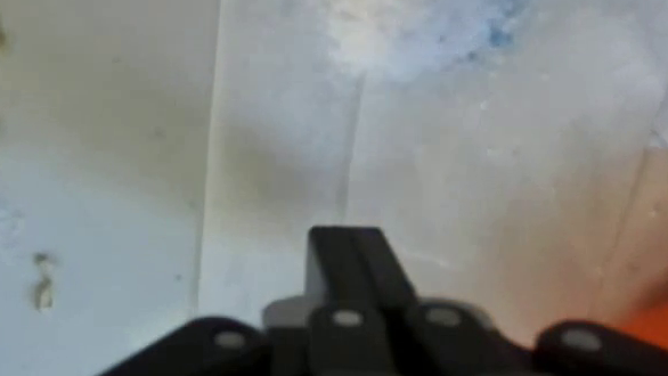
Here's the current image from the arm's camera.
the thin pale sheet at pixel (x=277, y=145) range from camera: 17.9cm
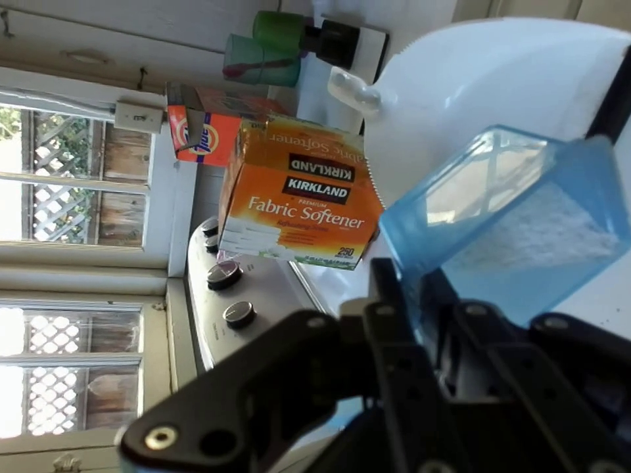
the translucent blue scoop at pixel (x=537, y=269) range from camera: 16.1cm
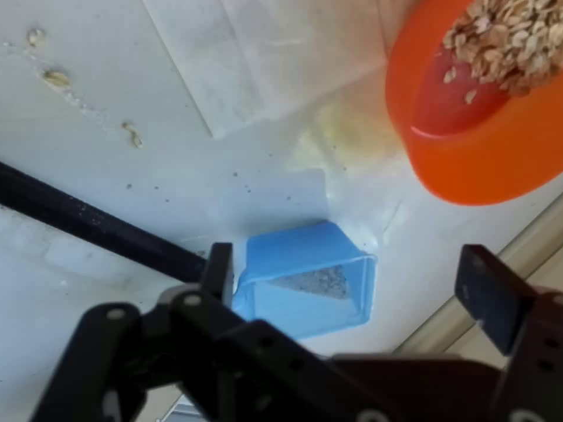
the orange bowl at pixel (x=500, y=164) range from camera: 24.5cm
